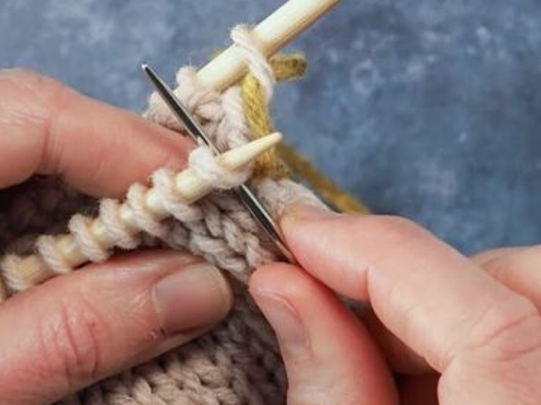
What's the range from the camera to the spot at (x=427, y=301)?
Somewhere near 332 millimetres.
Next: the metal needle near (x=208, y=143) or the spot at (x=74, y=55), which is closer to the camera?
Going with the metal needle near (x=208, y=143).
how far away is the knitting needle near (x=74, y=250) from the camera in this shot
Close to 362 millimetres.
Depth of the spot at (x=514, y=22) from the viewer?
About 473 millimetres from the camera.
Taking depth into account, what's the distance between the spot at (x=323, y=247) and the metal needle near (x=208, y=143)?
~29 millimetres
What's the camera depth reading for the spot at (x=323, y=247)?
Close to 346 millimetres.
